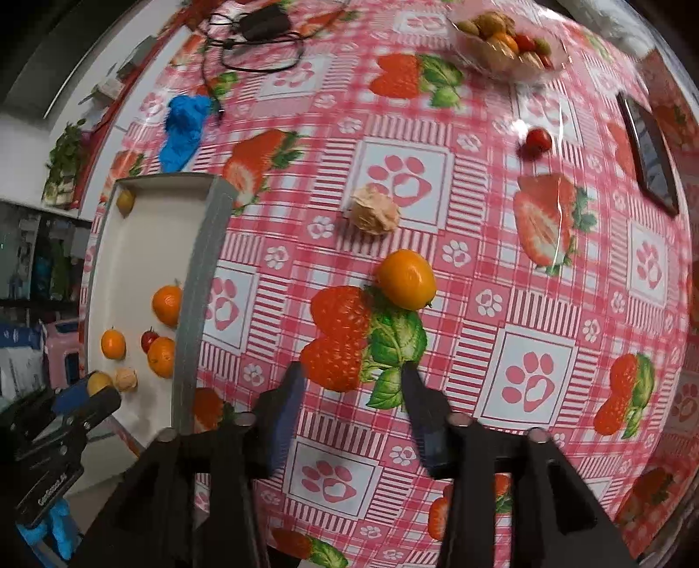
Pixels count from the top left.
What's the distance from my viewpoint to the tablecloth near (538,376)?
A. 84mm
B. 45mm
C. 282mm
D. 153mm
D
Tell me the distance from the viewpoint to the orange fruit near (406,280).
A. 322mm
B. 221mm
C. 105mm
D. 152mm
D
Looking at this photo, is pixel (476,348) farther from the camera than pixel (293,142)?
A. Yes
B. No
B
